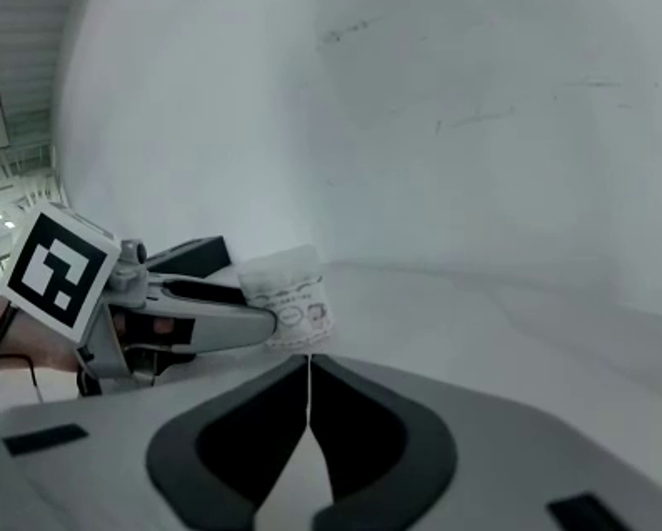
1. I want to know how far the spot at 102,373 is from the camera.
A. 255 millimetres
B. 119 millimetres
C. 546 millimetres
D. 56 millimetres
B
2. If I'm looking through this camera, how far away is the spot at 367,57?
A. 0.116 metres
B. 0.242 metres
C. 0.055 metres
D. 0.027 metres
B
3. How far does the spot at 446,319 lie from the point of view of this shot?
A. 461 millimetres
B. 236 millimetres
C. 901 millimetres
B
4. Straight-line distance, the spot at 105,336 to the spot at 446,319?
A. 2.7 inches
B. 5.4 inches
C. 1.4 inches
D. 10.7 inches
D
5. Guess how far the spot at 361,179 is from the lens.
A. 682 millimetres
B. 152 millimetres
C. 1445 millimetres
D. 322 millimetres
D
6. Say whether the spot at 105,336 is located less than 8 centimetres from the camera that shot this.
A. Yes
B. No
B
